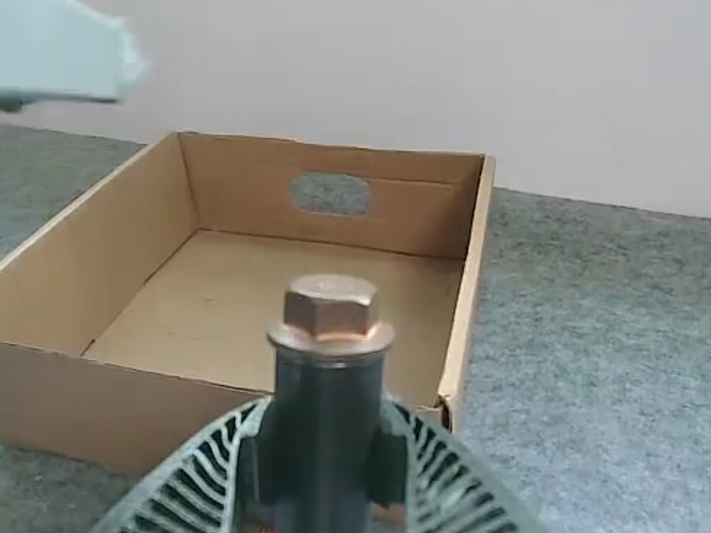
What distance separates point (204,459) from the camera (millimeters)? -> Approximately 105 millimeters
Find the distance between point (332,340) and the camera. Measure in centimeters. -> Approximately 10.2 centimeters
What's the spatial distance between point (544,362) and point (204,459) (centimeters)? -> Approximately 22.7 centimeters
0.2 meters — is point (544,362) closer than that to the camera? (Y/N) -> N
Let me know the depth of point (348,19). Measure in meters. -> Approximately 0.422 meters
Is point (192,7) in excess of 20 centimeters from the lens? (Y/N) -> Y
